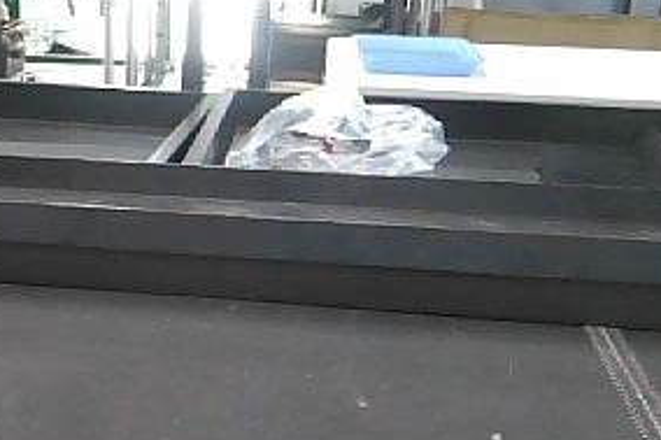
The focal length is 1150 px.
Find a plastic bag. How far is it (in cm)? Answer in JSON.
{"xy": [322, 129], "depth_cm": 169.0}
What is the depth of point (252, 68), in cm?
203.7
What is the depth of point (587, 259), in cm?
94.3
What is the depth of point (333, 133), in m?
1.678
